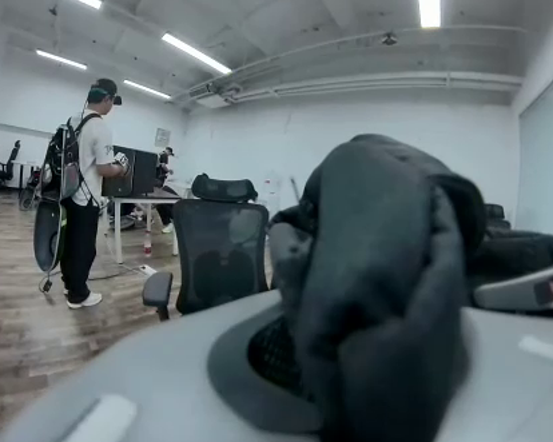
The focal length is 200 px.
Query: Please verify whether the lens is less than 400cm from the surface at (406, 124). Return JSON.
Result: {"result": true}
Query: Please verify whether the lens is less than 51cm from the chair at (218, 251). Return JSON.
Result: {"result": false}
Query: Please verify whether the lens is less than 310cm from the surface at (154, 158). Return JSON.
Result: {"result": true}
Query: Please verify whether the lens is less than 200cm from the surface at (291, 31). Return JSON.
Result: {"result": false}
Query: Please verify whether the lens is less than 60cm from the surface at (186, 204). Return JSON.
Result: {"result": false}
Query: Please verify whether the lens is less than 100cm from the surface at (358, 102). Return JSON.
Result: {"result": false}
